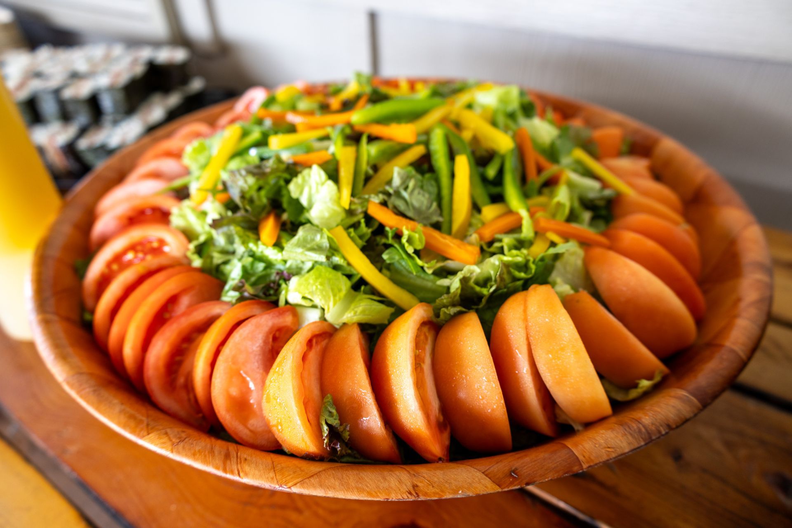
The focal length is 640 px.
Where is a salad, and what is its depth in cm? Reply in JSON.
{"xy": [391, 273], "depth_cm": 37.7}
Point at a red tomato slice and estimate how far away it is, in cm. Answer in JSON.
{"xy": [411, 383], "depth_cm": 29.8}
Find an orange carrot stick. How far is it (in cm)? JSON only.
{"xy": [429, 235], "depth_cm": 37.0}
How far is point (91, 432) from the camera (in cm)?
39.5
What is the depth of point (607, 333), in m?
0.335
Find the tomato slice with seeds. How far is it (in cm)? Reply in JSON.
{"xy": [249, 374], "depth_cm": 33.0}
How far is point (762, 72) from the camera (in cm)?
51.1
